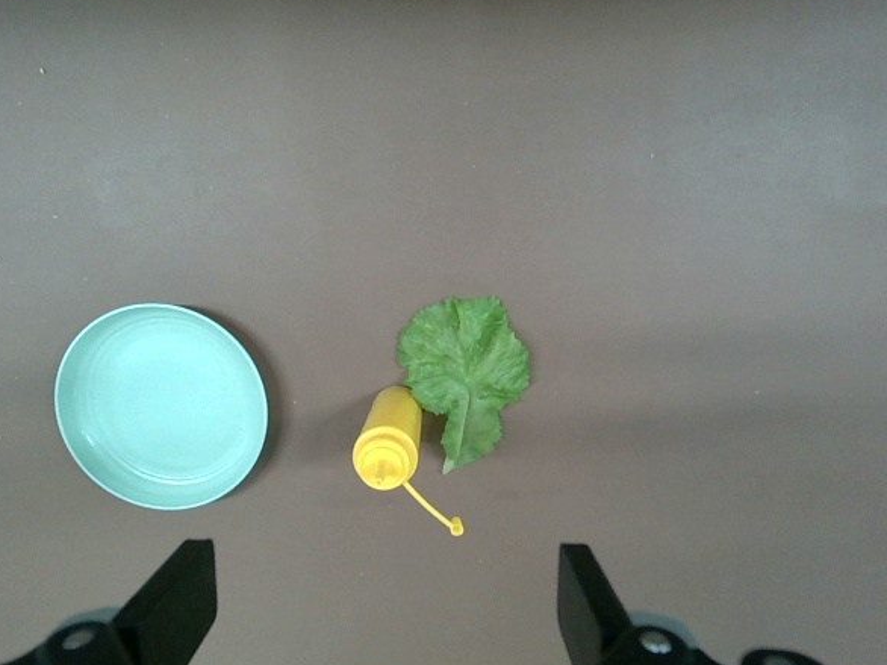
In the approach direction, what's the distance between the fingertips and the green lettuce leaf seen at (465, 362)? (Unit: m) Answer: The approach-axis offset between the TCP and the green lettuce leaf seen at (465, 362) is 0.378m.
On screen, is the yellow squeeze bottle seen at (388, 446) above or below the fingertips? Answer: The yellow squeeze bottle seen at (388, 446) appears above the fingertips in the picture.
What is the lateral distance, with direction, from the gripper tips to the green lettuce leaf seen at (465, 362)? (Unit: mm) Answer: Compared with the fingertips, the green lettuce leaf seen at (465, 362) sits off to the side by 46mm right.
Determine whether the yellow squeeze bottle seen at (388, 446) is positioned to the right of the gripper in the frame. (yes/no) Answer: No.
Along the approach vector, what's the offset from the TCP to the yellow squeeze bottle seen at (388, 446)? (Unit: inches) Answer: Along where the gripper points, the separation between its tips and the yellow squeeze bottle seen at (388, 446) is 9.7in.
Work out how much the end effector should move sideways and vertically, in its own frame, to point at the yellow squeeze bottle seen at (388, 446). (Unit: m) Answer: The alignment correction needed for the yellow squeeze bottle seen at (388, 446) in the end effector's frame is 0.017m left and 0.042m down.
